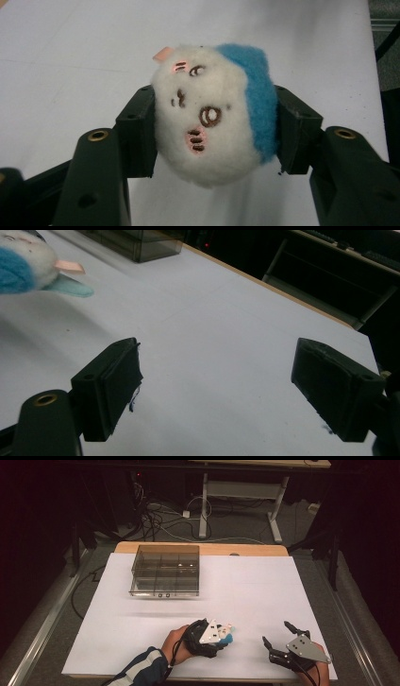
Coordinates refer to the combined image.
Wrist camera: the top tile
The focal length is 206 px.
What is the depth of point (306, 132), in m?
0.074
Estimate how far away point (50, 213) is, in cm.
6.4
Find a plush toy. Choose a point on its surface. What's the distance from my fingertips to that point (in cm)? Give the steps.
Where the fingertips would meet: at (209, 104), depth ≈ 10.8 cm
Plush toy: at (214, 123), depth ≈ 7.5 cm
Ahead = object depth - fingertip depth = 7.5 - 10.8 = -3.3 cm
Right of the fingertips ≈ 0.1 cm
Down from the fingertips ≈ 0.8 cm
Total distance = √(ahead² + right² + down²) = √((-3.3)² + 0.1² + 0.8²) = 3.4 cm
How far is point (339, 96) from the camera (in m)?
0.152
